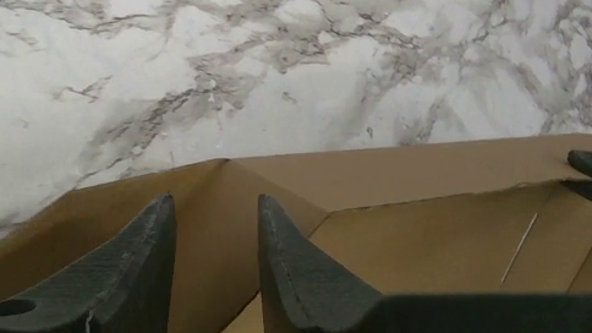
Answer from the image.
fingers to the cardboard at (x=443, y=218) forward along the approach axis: 8.0cm
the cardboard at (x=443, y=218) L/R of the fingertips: right
